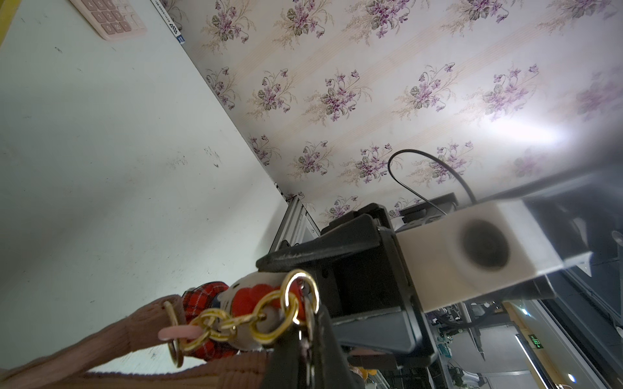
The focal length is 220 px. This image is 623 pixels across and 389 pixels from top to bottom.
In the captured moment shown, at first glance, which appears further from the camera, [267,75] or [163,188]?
[267,75]

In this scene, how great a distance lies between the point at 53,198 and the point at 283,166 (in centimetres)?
57.4

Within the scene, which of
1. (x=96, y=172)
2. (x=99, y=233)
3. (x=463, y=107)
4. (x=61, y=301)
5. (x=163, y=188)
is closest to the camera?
(x=61, y=301)

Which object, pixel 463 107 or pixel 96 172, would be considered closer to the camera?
pixel 96 172

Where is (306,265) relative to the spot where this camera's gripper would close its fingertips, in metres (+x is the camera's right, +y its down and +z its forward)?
(-0.001, -0.009, 0.037)

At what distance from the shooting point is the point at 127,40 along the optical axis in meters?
0.425

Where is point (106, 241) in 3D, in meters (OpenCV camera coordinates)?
(-0.262, 0.061, 0.284)

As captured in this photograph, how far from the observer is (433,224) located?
0.138m

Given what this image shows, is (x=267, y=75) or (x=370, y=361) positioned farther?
(x=267, y=75)

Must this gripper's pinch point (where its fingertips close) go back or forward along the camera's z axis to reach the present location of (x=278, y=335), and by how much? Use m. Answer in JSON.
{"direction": "back", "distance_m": 0.018}

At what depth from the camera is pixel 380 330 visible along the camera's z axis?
0.403 feet

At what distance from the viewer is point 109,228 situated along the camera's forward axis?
292mm

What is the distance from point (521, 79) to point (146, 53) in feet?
2.961

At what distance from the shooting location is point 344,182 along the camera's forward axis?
775 mm

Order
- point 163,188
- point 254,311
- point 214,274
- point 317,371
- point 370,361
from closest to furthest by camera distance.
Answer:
point 317,371 → point 254,311 → point 370,361 → point 163,188 → point 214,274

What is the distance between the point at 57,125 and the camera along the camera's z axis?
28.4 centimetres

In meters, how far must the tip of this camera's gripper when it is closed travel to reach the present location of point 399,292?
0.070

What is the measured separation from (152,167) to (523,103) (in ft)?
2.944

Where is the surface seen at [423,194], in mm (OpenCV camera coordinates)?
(399, 9, 753)

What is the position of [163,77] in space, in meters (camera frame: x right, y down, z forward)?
(-0.312, -0.232, 0.470)

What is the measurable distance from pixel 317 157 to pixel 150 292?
1.855ft

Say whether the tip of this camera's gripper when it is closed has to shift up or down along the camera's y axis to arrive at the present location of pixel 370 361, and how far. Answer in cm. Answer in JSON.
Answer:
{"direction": "down", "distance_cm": 5.8}

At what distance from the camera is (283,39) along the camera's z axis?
2.013 ft

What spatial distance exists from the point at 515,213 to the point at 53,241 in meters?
0.405

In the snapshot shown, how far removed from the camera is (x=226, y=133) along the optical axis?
596 mm

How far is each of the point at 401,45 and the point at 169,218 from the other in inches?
26.18

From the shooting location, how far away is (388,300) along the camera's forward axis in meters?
0.141
